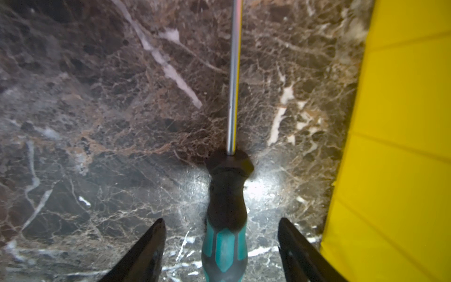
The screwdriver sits 1.4 inches from the gripper's fingertips.
